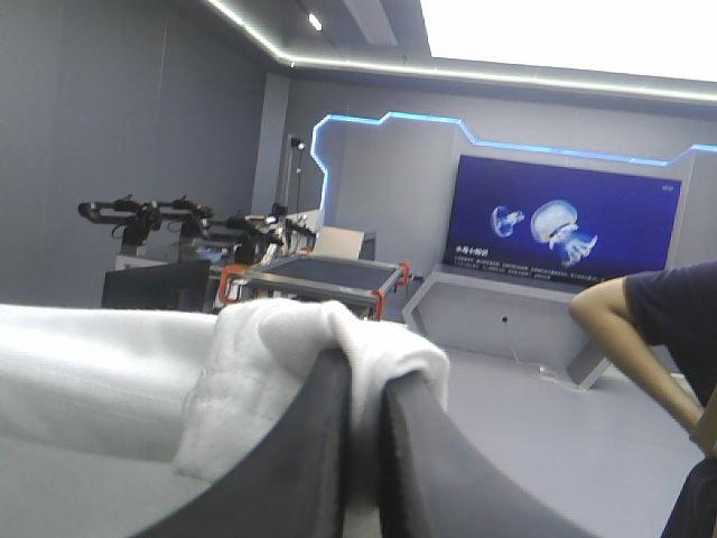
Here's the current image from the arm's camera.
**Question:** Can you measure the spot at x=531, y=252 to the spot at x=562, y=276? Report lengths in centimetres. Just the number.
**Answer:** 29

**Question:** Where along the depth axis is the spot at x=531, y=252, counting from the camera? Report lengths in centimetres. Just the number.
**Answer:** 426

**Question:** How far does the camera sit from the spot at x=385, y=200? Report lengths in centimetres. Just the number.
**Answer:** 451

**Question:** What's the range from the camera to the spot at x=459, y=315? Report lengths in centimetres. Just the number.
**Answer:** 439

